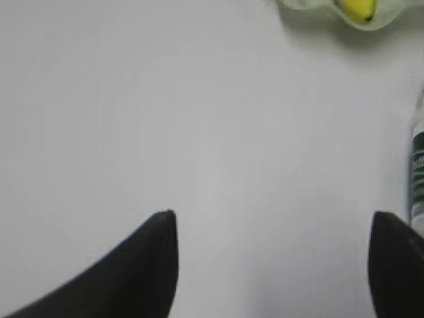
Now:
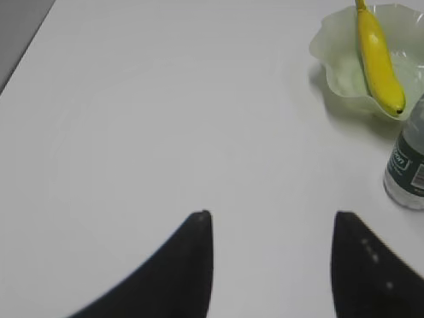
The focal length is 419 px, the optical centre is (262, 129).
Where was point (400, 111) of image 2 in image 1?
[370, 18]
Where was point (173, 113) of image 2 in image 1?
[97, 60]
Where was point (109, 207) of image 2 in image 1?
[47, 198]
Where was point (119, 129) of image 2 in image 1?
[36, 94]
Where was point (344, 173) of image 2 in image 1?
[312, 104]
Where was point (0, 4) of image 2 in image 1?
out of view
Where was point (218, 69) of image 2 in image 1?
out of view
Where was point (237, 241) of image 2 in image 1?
[199, 213]
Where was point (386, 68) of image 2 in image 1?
out of view
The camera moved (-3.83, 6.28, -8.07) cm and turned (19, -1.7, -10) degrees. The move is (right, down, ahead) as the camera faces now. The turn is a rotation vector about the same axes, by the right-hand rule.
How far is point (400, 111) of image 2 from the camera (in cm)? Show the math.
Match in image 1: (370, 18)
Lens distortion: small
Without the rotation = (370, 18) rotated by (-19, 1.7, 10) degrees = (386, 180)
Parallax in y = 180 − 111 = 69 px
Pixels from centre = 180 − 129 = 51 px
Depth = (focal length × move down − pixels from centre × move ahead) / parallax = (419 × 6.28 − 51 × (-8.07)) / 69 = (2631.32 − (-411.57)) / 69 = 3042.89 / 69 = 44.1 cm
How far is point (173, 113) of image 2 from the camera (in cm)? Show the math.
Match in image 1: (97, 60)
Lens distortion: small
Without the rotation = (97, 60) rotated by (-19, 1.7, 10) degrees = (115, 173)
Parallax in y = 173 − 113 = 60 px
Pixels from centre = 173 − 129 = 44 px
Depth = (focal length × move down − pixels from centre × move ahead) / parallax = (419 × 6.28 − 44 × (-8.07)) / 60 = (2631.32 − (-355.08)) / 60 = 2986.4 / 60 = 49.8 cm
